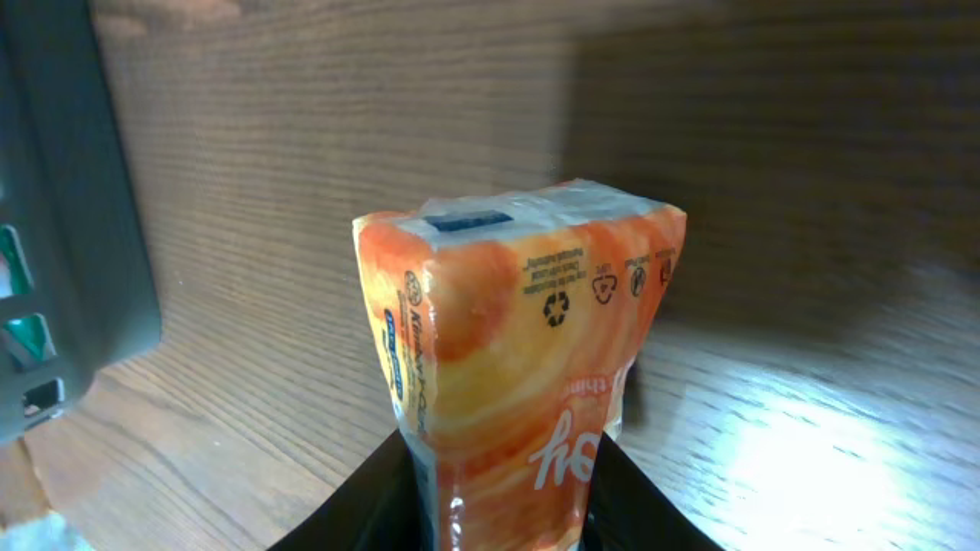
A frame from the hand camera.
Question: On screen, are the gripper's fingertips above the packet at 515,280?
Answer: No.

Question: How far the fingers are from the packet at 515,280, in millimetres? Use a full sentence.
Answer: The gap between the jaw tips and the packet at 515,280 is about 46 millimetres.

